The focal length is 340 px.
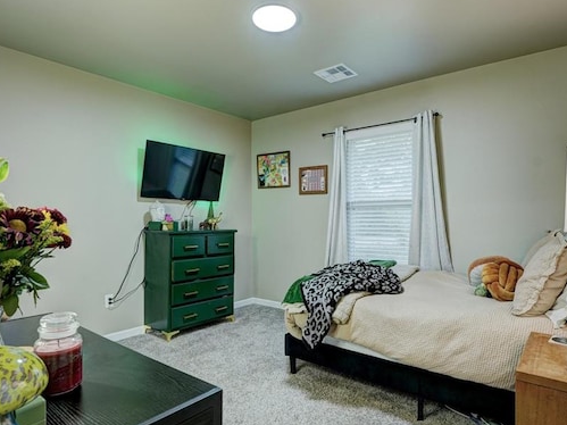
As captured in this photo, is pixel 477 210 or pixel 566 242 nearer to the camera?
pixel 566 242

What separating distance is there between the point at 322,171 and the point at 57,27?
8.60ft

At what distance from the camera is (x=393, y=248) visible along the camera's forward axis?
3.41 m

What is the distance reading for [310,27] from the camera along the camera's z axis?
234 cm

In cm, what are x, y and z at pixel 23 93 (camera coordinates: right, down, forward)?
(-205, -94, 284)

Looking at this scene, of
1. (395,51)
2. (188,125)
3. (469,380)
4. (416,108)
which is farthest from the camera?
(188,125)

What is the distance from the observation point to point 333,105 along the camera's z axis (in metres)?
3.88

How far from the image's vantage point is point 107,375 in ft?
3.50

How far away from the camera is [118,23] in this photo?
2354 millimetres

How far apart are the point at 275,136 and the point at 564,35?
9.67ft

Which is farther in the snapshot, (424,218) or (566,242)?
(424,218)

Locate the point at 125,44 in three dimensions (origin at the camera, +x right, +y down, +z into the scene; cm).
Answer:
(-117, -125, 265)

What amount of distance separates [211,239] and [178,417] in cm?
279

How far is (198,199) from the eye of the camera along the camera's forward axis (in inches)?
154

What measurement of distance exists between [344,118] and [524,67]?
1677 mm

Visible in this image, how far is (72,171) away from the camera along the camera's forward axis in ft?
10.1

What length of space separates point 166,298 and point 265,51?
7.66 feet

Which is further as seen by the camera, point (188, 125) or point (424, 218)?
point (188, 125)

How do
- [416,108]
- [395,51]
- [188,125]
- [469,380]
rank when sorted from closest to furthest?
[469,380] → [395,51] → [416,108] → [188,125]

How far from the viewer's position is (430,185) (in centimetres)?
307

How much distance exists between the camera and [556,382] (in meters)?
1.05

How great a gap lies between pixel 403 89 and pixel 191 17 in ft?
6.84

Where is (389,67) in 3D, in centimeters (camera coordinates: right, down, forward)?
(93, -126, 296)
